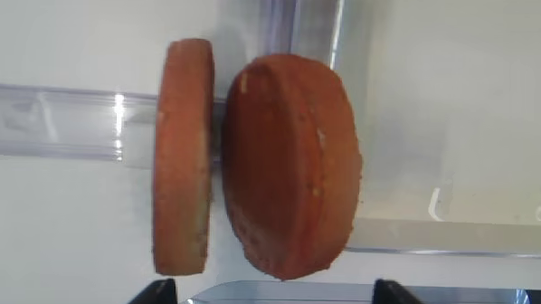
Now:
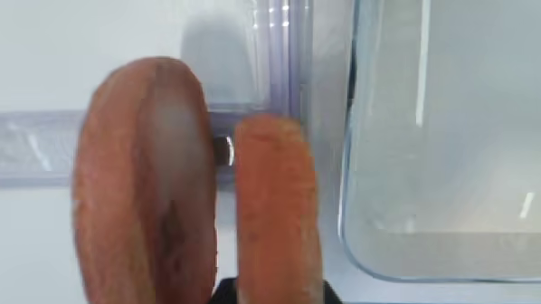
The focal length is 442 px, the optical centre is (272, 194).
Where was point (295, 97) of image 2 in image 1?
hidden
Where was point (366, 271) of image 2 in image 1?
hidden
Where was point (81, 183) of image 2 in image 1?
[163, 101]
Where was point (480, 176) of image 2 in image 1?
[406, 171]
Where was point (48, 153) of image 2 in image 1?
[58, 126]
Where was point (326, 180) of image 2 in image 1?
hidden
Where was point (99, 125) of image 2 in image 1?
[176, 65]
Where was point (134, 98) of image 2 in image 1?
[197, 52]
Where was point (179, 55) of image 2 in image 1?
hidden
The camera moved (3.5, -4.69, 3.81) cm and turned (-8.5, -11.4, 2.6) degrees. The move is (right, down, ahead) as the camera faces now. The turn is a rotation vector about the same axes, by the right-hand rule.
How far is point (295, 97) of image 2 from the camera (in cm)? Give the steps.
In image 1: hidden, so can't triangulate
Depth ≈ 18.0 cm
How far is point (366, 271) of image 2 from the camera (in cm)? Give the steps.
In image 1: hidden, so can't triangulate
Depth ≈ 21.8 cm
